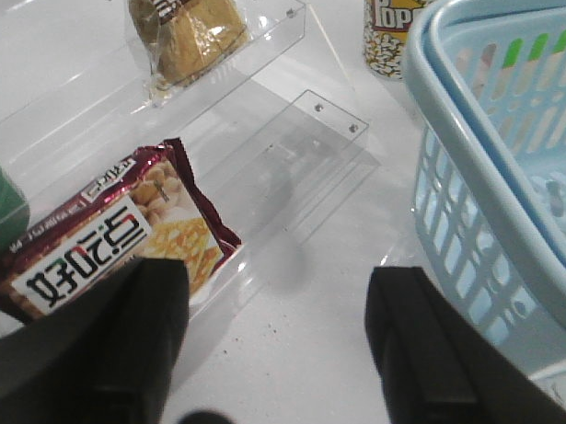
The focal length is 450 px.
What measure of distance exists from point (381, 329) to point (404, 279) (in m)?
0.01

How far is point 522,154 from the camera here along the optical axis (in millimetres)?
406

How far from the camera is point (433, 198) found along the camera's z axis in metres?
0.34

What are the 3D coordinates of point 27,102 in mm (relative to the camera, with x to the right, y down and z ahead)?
(-290, -124, 510)

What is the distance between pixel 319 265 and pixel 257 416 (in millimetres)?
125

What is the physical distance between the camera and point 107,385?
0.253 feet

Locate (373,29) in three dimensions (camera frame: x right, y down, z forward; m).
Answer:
(0.095, -0.191, 0.467)

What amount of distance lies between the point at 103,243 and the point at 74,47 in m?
0.38

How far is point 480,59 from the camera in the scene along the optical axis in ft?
1.00

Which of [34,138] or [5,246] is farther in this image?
[34,138]

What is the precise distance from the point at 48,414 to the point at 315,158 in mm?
395

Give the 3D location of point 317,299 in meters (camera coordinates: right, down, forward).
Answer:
(0.029, 0.071, 0.373)

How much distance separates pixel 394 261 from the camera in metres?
0.39

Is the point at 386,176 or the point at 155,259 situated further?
the point at 386,176

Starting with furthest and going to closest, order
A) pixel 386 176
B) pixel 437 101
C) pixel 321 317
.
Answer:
1. pixel 386 176
2. pixel 321 317
3. pixel 437 101

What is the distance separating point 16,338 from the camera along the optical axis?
0.08 meters

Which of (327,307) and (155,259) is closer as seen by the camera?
(155,259)

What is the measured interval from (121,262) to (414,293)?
0.784 feet

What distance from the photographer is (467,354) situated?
0.08 m

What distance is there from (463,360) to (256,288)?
30.7cm

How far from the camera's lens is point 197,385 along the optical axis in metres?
0.34

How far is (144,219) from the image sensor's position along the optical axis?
0.979 feet

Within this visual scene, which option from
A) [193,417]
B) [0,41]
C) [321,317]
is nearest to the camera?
[193,417]
